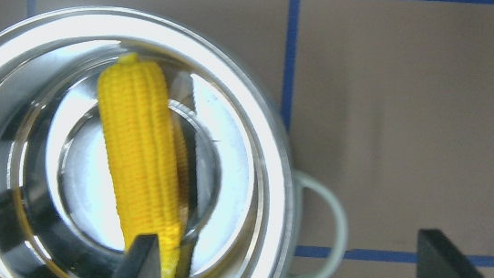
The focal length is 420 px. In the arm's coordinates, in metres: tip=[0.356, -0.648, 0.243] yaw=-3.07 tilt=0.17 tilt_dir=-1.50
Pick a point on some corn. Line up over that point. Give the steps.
Corn: pixel (141, 142)
Going straight down, the gripper lands at: (275, 192)
Gap right in the image ~ -0.094 m
Gap up in the image ~ 0.031 m
Image right, in the arm's axes = (cos(yaw), sin(yaw)) = (cos(-3.07), sin(-3.07)) = (-0.997, -0.072)
Image up, in the arm's axes = (-sin(yaw), cos(yaw)) = (0.072, -0.997)
Move = gap right * image right + gap up * image up = -0.094 * (-0.997, -0.072) + 0.031 * (0.072, -0.997) = (0.096, -0.024) m
Goal = tip + move = (0.356, -0.648) + (0.096, -0.024) = (0.452, -0.672) m
Distance to move = sqrt(0.096**2 + (-0.024)**2) = 0.099 m
Lined up before moving (within 0.02 m)? 0.099 >= 0.02, so no
